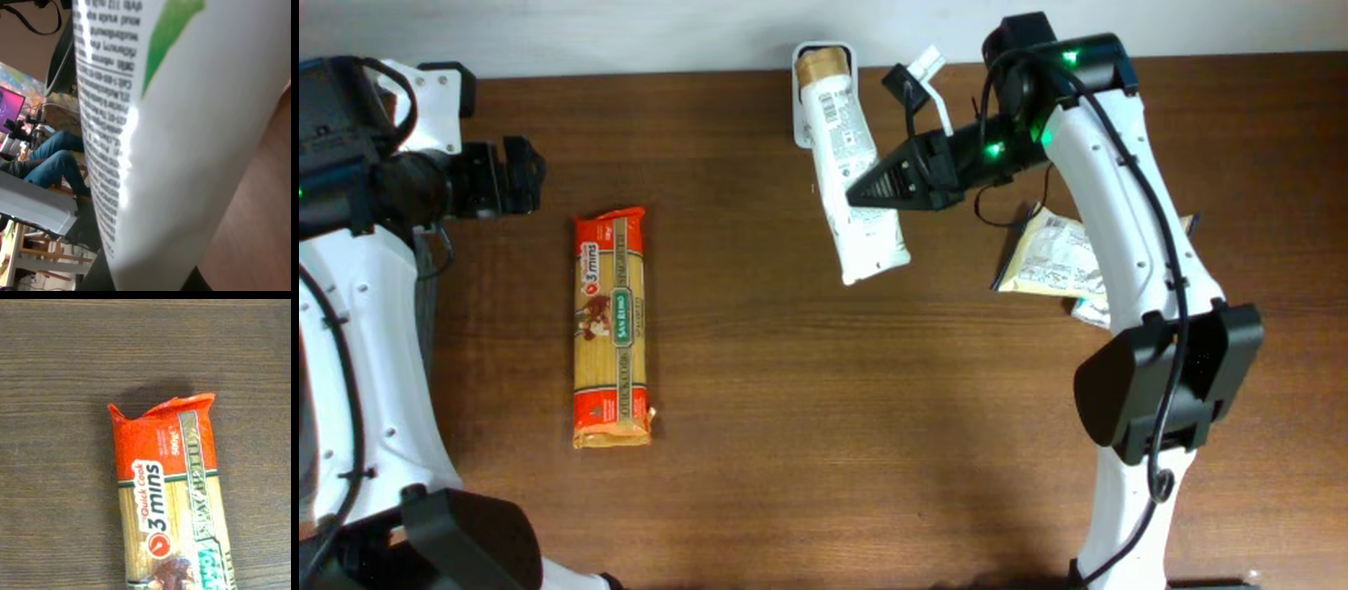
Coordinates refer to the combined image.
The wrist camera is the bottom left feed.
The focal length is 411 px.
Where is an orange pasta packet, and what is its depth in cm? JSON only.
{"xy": [166, 506], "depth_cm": 32.1}
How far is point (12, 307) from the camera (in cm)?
39.3
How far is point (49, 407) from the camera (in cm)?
37.1
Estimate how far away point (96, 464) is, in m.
0.361
